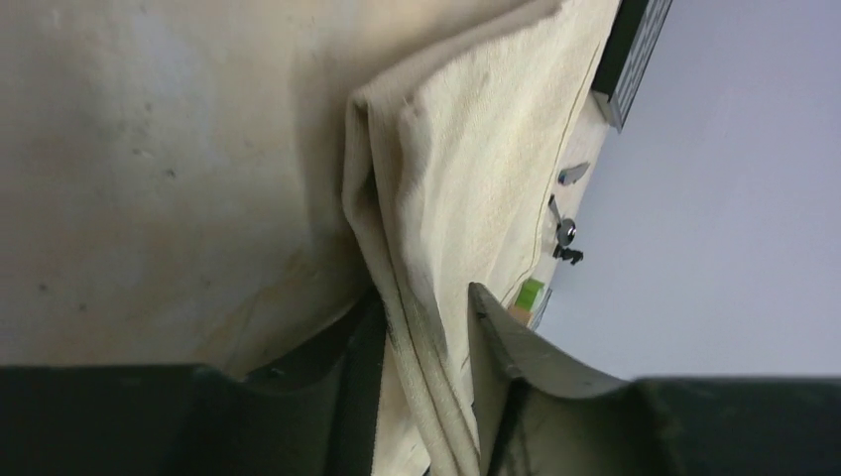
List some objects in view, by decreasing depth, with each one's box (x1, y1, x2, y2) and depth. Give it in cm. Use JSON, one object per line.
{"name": "black clamp", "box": [552, 245, 584, 266], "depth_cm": 64.9}
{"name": "green block", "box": [515, 279, 544, 311], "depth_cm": 48.1}
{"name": "gray metal tool", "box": [557, 162, 590, 185], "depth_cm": 46.5}

